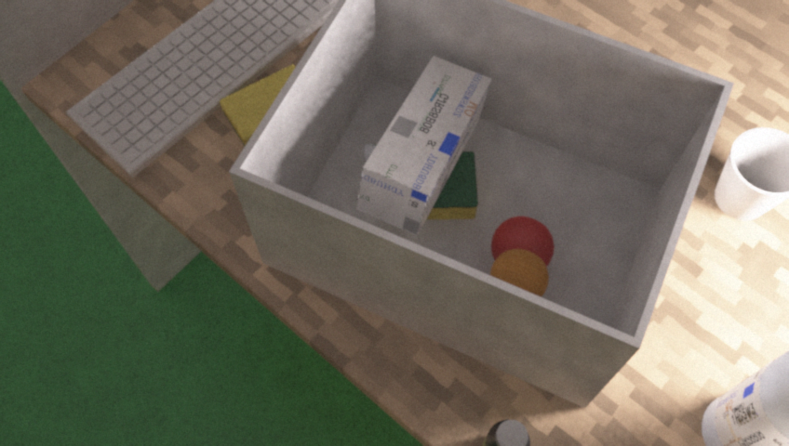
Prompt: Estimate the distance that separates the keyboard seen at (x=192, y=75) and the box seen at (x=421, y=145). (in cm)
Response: About 36.7 cm.

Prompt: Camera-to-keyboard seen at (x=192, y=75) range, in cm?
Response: 106.1 cm from the camera.

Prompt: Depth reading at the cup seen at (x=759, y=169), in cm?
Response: It's roughly 99.2 cm from the lens.

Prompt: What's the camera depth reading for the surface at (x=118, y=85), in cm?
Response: About 105.5 cm from the camera.

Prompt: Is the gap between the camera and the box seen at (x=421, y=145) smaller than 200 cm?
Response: Yes.

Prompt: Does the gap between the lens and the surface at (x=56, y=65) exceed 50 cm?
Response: Yes.

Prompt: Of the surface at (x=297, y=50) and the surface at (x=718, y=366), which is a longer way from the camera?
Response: I'd go with the surface at (x=297, y=50).

